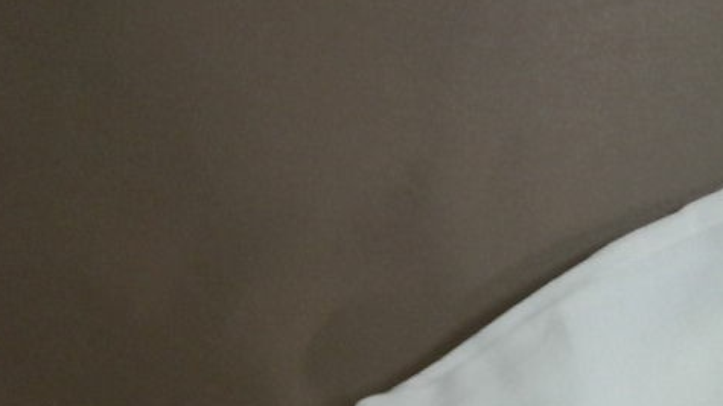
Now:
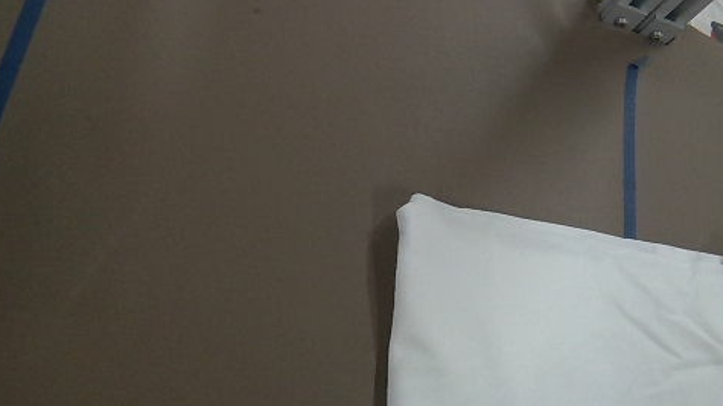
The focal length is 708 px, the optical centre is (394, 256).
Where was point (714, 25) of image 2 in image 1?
out of view
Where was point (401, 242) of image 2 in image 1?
out of view
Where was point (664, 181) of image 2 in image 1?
out of view
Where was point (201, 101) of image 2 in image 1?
out of view
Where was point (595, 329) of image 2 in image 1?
out of view
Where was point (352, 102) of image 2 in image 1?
out of view
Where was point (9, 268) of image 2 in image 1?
out of view
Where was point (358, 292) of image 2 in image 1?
out of view
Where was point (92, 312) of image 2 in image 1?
out of view
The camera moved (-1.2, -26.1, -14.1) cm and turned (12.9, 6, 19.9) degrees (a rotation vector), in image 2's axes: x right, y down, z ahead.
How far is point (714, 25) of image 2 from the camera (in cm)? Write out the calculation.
Same point in image 1: out of view, so can't triangulate
Depth by eye ~ 73.3 cm
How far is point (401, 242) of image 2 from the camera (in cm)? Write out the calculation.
Same point in image 1: out of view, so can't triangulate
Depth by eye ~ 42.9 cm
